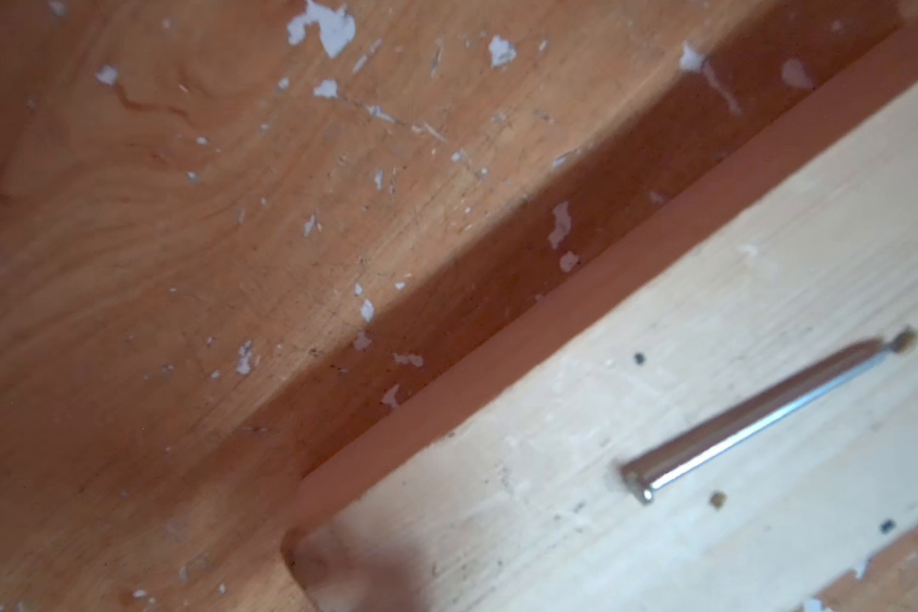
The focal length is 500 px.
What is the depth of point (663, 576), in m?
0.109
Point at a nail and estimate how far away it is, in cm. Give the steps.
Location: (759, 417)
Opposite edges: (627, 488), (879, 337)
Span in pixels = sqrt((879 - 627)^2 + (488 - 337)^2) = 294 px
True span: about 6.0 cm
Distance from the camera = focal length * true span / span in pixels = 500 * 6.0 / 294 = 10.2 cm
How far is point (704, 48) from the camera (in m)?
0.132
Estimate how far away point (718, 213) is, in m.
0.106
